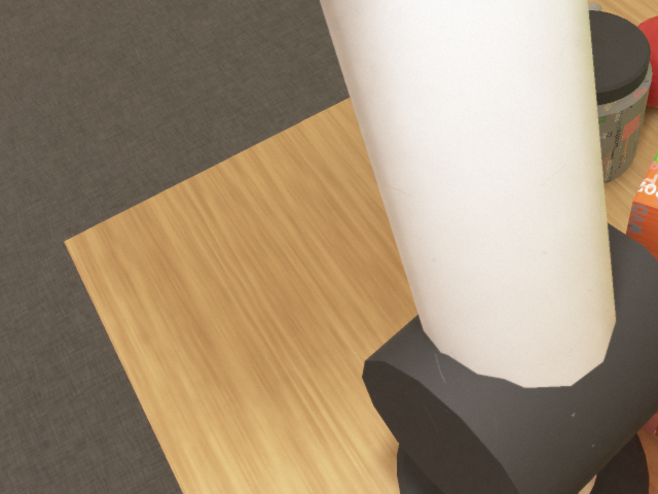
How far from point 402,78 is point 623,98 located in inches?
14.32

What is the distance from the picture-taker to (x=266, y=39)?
6.010 feet

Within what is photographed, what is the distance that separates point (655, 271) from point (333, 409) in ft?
0.81

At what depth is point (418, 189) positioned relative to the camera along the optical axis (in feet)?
0.95

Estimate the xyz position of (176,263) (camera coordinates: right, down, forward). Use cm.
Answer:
(-11.3, 1.3, 64.8)

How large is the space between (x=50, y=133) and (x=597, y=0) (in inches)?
49.89

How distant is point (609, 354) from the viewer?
360 mm

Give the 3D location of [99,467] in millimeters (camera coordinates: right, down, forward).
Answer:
(-341, 328, 1300)

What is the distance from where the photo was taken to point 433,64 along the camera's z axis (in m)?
0.25

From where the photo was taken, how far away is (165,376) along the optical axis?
0.59 m

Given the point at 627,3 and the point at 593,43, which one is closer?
the point at 593,43

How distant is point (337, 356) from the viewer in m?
0.58

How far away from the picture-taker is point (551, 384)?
0.35 meters

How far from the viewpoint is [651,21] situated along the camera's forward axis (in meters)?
0.65

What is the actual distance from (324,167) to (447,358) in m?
0.35

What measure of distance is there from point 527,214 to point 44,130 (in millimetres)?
1617

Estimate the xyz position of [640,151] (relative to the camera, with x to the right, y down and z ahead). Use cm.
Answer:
(22.7, -7.0, 65.3)

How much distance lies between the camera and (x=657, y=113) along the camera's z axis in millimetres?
672

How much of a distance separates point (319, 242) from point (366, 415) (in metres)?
0.14
